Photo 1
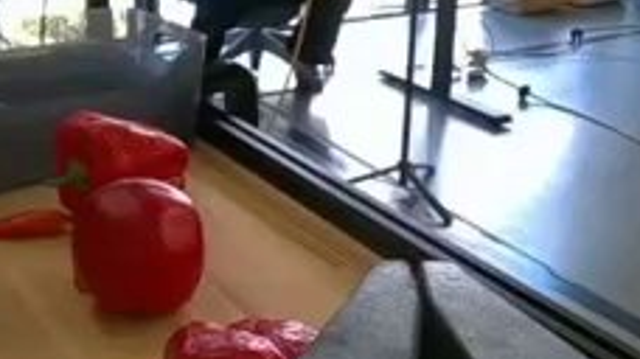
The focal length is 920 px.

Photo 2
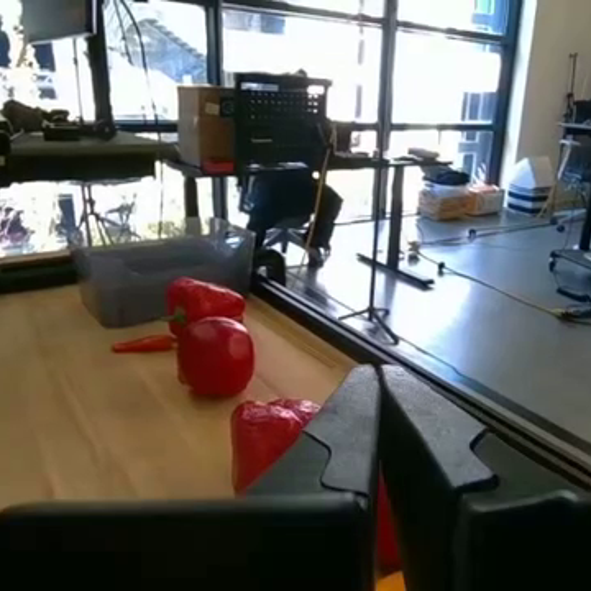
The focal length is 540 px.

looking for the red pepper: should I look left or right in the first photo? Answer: left
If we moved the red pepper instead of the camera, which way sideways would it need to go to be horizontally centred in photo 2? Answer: right
